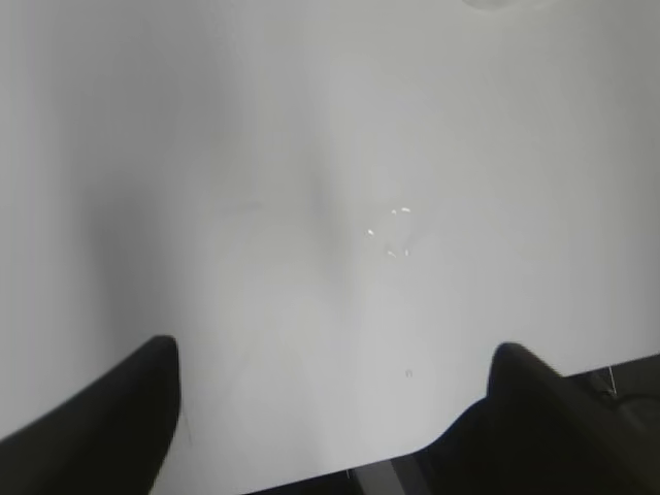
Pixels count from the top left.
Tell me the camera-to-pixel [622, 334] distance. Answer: 33.2 centimetres
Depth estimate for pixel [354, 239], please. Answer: 32.5 centimetres
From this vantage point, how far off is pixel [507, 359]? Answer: 10.9 centimetres
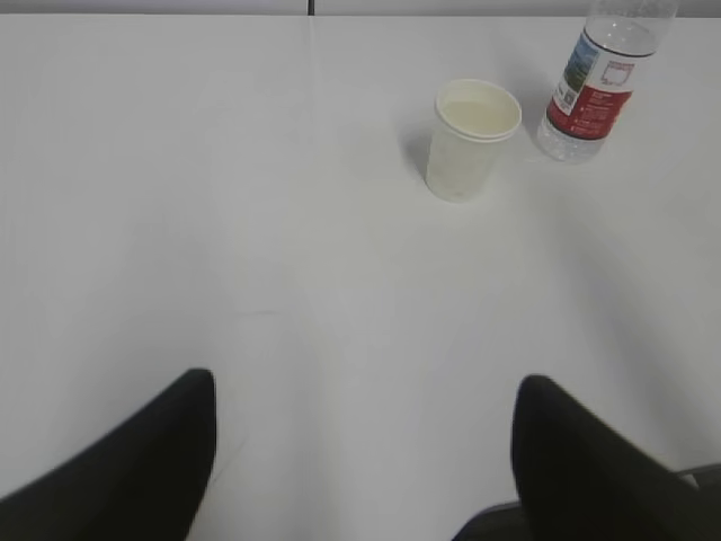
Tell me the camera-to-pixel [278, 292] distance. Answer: 43.4 centimetres
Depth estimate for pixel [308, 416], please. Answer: 37.0 centimetres
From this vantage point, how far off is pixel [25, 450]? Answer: 34.2 centimetres
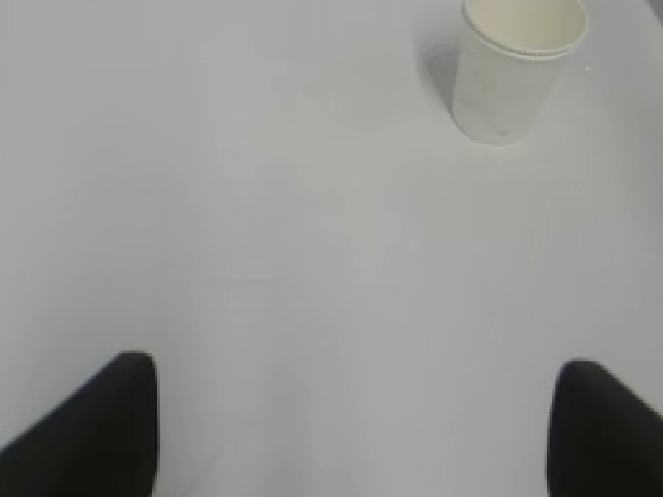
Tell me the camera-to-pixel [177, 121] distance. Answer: 48.4 centimetres
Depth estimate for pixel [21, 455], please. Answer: 9.0 centimetres
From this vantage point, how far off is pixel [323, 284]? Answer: 41.6 centimetres
